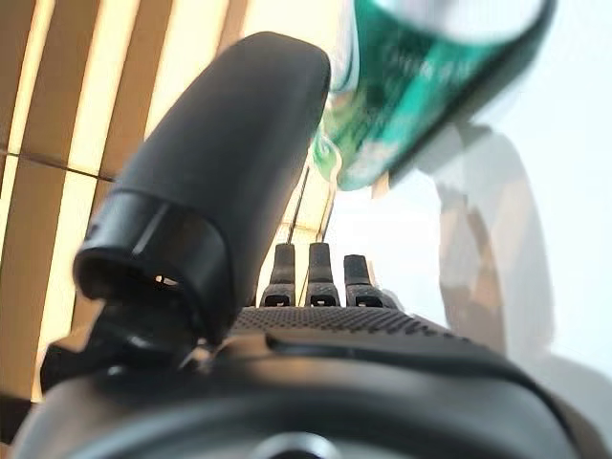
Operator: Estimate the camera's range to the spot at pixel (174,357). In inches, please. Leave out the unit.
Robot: 2.0
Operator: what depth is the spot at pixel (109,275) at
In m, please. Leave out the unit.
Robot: 0.053
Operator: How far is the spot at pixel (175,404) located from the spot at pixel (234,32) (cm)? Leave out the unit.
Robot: 67.4
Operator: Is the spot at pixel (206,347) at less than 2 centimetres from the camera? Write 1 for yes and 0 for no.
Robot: 0
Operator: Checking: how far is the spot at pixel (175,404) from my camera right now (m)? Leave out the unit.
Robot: 0.048
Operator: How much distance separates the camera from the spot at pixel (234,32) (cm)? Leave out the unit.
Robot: 57.2
